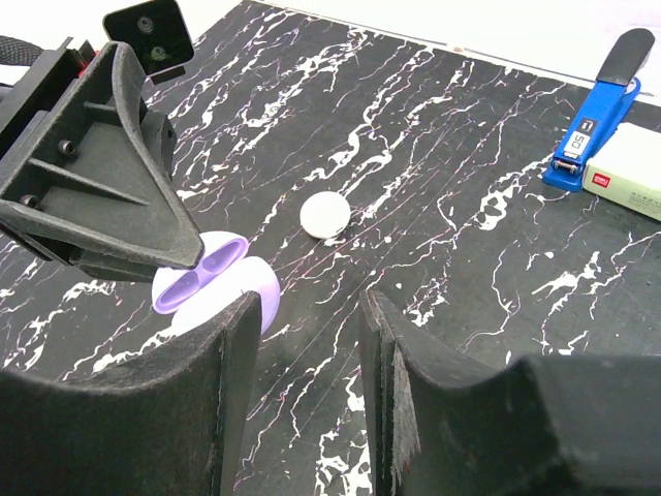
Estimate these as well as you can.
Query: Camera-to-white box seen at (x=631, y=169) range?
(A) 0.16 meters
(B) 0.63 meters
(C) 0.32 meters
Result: (C) 0.32 meters
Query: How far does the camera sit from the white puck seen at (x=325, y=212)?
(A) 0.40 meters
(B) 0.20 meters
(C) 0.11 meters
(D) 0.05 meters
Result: (A) 0.40 meters
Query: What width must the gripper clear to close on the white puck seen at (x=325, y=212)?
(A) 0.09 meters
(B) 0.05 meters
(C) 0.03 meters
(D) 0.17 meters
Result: (B) 0.05 meters
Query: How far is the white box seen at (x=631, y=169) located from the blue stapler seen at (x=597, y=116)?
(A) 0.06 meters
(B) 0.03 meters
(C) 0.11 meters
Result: (A) 0.06 meters
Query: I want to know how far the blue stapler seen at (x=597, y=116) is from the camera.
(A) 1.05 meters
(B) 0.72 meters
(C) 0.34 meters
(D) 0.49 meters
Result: (C) 0.34 meters
